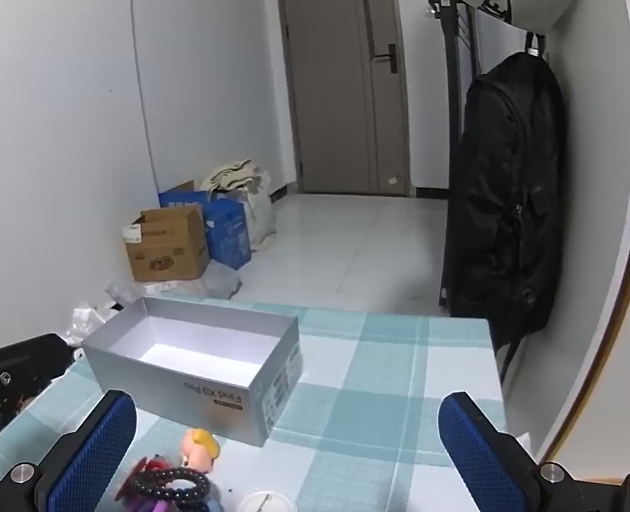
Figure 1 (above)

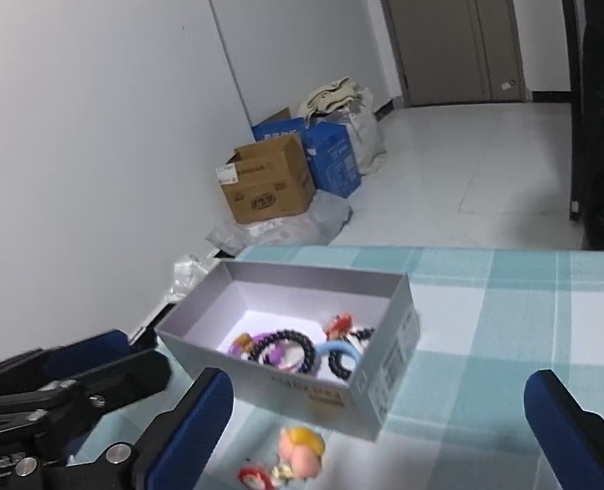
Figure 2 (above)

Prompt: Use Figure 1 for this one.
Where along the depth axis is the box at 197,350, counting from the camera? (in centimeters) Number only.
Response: 35.3

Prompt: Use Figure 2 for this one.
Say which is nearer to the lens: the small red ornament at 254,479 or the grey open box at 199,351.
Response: small red ornament

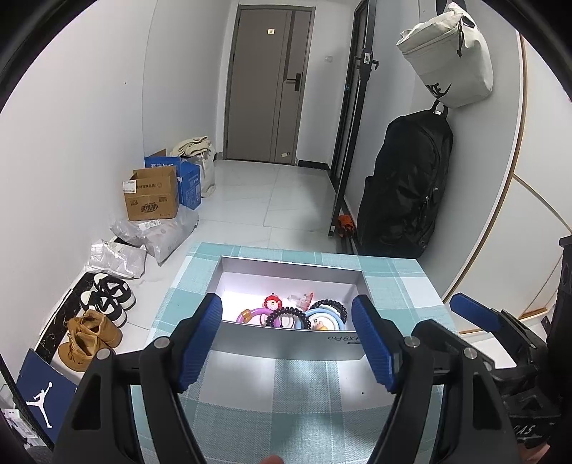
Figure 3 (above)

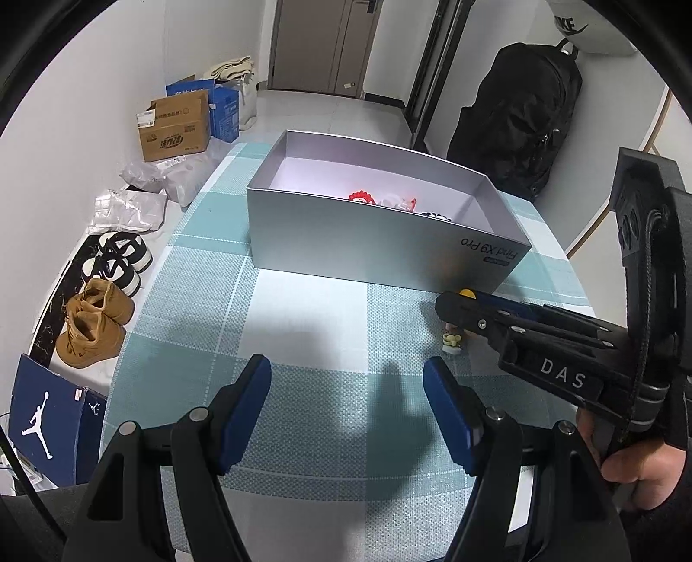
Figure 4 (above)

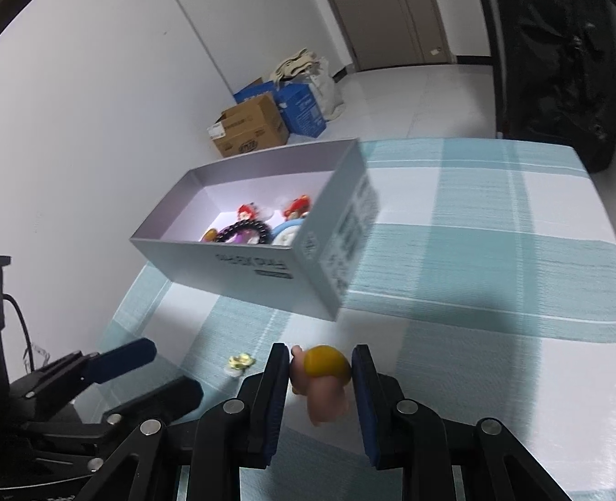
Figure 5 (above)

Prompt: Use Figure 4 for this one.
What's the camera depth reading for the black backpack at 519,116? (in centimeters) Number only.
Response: 32.4

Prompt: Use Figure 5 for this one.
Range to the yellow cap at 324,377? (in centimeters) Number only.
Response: 10.1

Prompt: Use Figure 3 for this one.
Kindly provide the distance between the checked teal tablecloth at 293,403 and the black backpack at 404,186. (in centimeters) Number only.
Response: 49.0

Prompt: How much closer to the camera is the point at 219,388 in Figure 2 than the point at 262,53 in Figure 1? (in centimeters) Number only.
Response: 207.6

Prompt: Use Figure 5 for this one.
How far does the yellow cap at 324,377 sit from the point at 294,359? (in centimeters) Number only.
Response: 1.5

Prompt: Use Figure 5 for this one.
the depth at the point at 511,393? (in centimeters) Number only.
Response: 8.9

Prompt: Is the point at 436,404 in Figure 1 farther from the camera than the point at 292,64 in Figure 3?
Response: nope

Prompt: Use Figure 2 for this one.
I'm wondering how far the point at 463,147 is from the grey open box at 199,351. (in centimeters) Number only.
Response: 164.5

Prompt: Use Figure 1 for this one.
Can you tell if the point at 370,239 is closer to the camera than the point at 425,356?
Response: nope

